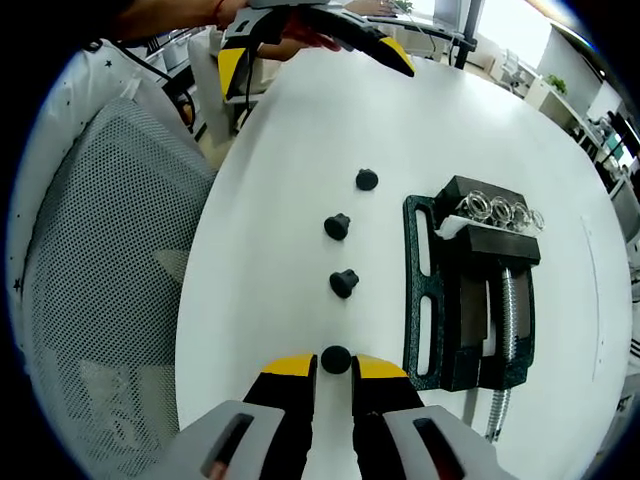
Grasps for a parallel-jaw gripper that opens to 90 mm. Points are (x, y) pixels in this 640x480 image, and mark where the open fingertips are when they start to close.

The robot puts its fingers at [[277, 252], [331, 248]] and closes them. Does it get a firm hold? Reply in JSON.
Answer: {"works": false, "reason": "misses"}

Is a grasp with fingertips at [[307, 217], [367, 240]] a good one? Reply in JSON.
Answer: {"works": true}

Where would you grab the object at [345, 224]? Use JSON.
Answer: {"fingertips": [[310, 226], [363, 227]]}

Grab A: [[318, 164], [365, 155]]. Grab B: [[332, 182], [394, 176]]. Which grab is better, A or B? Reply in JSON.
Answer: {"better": "B", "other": "misses"}

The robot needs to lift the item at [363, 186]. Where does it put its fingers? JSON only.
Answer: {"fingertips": [[344, 178], [389, 187]]}

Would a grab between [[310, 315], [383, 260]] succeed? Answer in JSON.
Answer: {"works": true}

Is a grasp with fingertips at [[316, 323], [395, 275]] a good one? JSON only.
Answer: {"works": false, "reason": "slips"}

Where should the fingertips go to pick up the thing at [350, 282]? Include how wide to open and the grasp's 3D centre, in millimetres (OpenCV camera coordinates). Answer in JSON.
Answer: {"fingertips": [[314, 276], [373, 287]], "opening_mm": 42, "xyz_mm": [10, 20, 146]}

